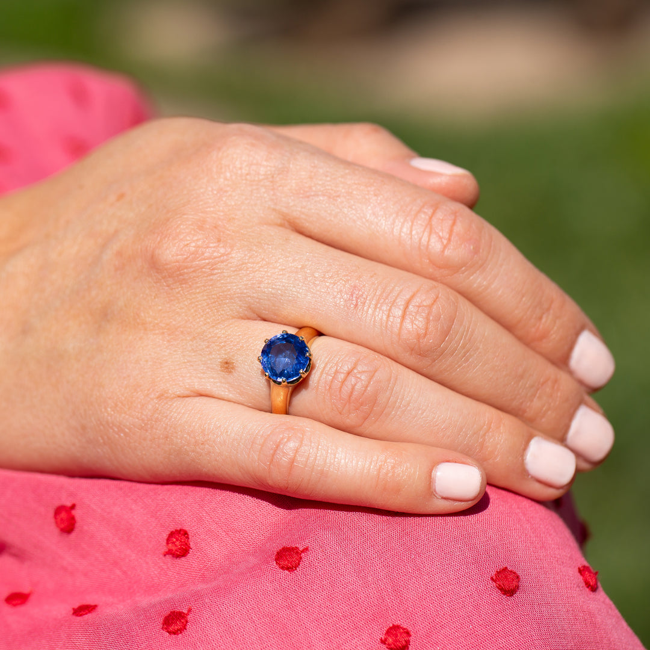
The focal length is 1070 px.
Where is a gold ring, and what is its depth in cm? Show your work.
Position in the image: (286, 364)
Edges: (272, 412), (301, 327)
Apparent size = √((301 − 272)² + (412 − 327)²) = 90 px
Actual size ≈ 1.8 cm
Depth = focal length × actual size / apparent size = 1070 × 1.8 / 90 = 21.4 cm
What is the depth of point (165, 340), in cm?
22.8
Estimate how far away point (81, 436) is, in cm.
23.2
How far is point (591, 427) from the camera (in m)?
0.238
